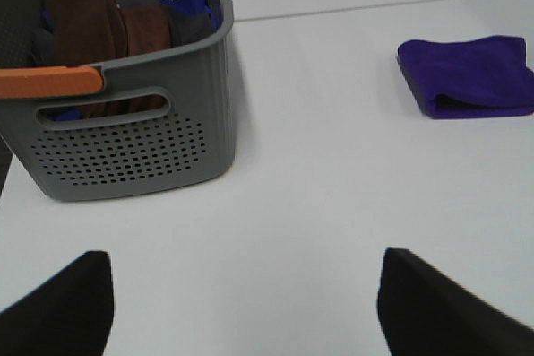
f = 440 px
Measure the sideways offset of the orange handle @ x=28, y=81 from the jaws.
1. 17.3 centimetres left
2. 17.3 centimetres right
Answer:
1.
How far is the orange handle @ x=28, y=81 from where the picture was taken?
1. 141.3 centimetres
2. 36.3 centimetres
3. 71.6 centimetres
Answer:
2.
